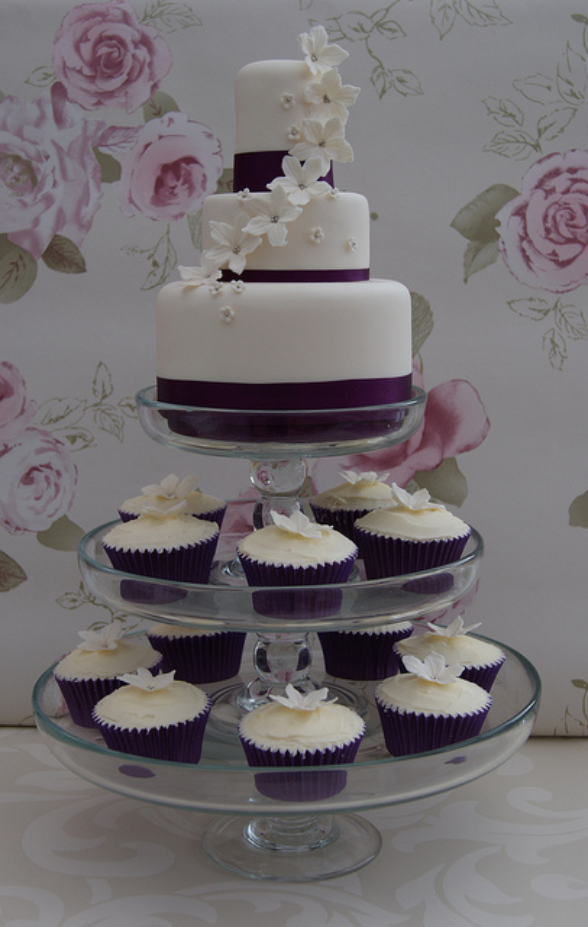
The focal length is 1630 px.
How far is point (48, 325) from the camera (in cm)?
125.4
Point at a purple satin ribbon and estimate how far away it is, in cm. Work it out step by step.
Pixel: (286, 394)
Edge pixels: (158, 394), (410, 391)
Size in pixels = √((410 - 158)² + (394 - 391)²) = 252 px
Physical size ≈ 15.0 cm
Distance from the camera = focal length · physical size / size in pixels = 1630 · 15.0 / 252 = 97.0 cm
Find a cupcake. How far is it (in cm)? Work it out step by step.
Pixel: (300, 743)
Edge pixels: (245, 755), (364, 730)
Size in pixels = √((364 - 245)² + (755 - 730)²) = 122 px
Physical size ≈ 7.2 cm
Distance from the camera = focal length · physical size / size in pixels = 1630 · 7.2 / 122 = 96.2 cm
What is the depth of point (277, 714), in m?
0.98
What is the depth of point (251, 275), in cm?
99.1
